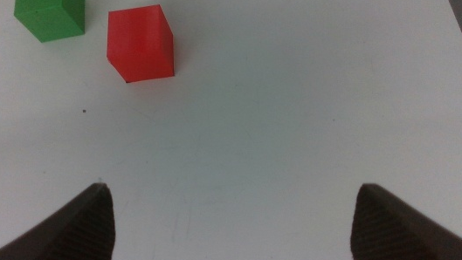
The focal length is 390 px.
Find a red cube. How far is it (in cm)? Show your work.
Pixel: (140, 57)
Edges: (134, 8), (144, 79)
Span in the image = √((144 - 134)² + (79 - 8)²) = 72 px
True span ≈ 6.8 cm
Depth = focal length · true span / span in the image = 390 · 6.8 / 72 = 36.8 cm
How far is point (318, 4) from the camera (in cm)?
39.7
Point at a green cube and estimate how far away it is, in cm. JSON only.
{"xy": [49, 11], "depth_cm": 39.4}
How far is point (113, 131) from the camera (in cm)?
37.9
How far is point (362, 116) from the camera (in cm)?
34.4
